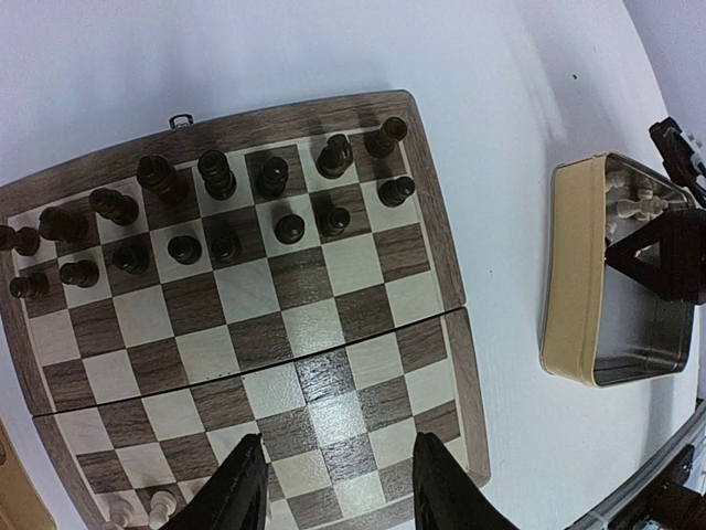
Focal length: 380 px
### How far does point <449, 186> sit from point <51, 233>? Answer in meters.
0.247

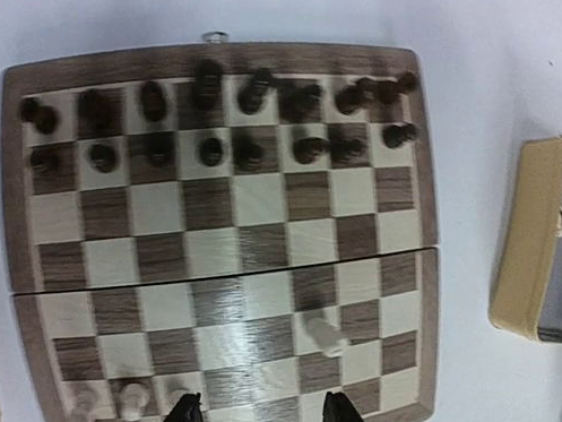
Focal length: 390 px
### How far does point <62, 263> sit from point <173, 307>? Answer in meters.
0.072

